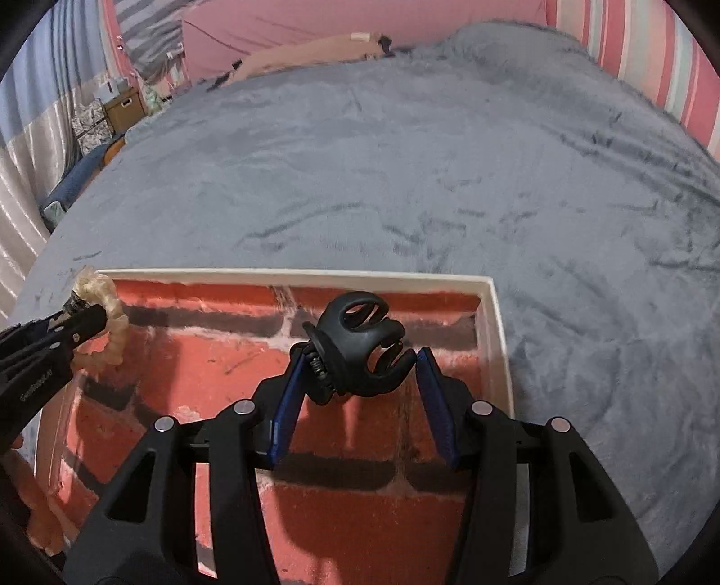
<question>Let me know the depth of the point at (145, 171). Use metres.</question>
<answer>Roughly 0.380 m.</answer>
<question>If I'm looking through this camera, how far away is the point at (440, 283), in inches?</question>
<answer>Estimated at 5.7 in.</answer>
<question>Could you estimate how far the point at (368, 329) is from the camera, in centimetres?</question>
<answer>10.9 cm.</answer>
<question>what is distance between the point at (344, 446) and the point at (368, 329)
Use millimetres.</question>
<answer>Roughly 67 mm in a straight line.</answer>
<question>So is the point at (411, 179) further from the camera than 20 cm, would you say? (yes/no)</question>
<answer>Yes.</answer>
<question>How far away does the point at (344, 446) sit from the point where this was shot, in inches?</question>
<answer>Looks like 4.9 in.</answer>
